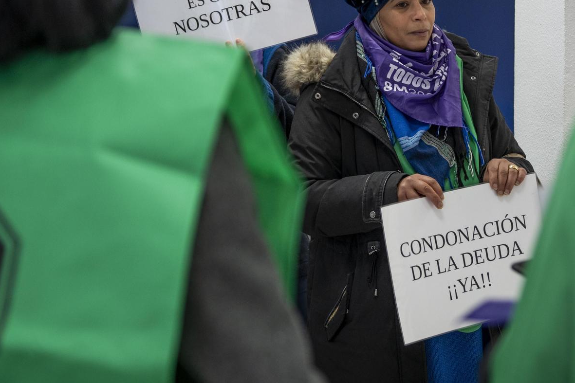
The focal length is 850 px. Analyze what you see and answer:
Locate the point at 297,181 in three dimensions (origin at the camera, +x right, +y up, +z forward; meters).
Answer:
(0.01, 0.01, 1.06)

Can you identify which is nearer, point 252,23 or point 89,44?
point 89,44

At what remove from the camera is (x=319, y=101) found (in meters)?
2.74

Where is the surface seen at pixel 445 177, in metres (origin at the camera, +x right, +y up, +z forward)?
(0.50, 0.04, 2.68)

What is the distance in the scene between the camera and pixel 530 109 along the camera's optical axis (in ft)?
14.8

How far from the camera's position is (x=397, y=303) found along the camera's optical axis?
8.08 feet

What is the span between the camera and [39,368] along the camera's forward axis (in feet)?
2.96

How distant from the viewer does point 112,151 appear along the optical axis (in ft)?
3.03

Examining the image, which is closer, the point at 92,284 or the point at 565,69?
the point at 92,284

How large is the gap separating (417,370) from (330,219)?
1.70 feet

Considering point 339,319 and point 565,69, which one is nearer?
point 339,319

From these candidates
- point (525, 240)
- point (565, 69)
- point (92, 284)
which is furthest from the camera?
point (565, 69)

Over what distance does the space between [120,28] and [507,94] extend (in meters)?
3.89

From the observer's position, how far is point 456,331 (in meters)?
2.62

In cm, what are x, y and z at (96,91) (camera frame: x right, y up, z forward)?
(-21, 11, 94)

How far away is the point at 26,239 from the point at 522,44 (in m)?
4.03

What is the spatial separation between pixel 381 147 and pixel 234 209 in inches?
70.3

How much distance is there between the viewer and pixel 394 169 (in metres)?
2.68

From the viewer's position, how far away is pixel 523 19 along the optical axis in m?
4.51

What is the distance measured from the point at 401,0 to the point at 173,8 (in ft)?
2.60

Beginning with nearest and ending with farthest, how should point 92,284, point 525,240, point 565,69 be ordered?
1. point 92,284
2. point 525,240
3. point 565,69

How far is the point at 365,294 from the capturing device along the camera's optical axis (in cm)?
260

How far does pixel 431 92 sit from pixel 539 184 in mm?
445
